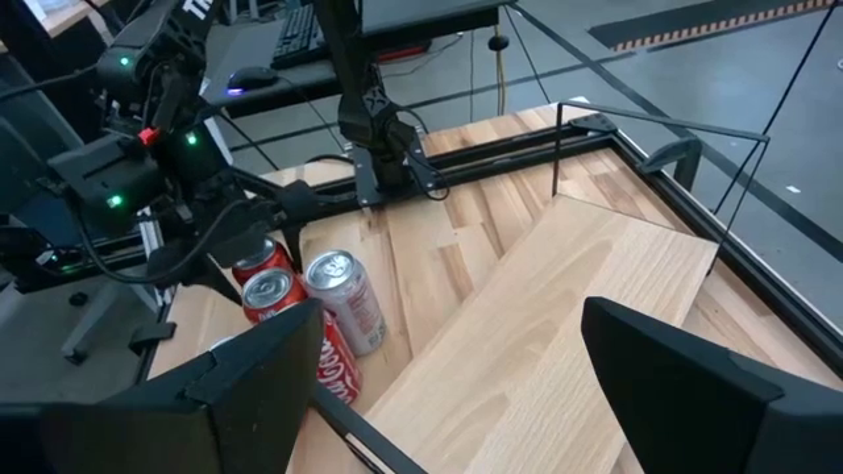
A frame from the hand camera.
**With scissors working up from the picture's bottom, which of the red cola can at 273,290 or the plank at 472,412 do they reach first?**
the plank

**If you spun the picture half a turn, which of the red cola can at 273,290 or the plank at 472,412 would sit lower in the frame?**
the red cola can

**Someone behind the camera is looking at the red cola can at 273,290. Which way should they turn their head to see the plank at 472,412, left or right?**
right

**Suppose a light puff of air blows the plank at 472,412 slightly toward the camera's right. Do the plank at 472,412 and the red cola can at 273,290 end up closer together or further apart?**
further apart

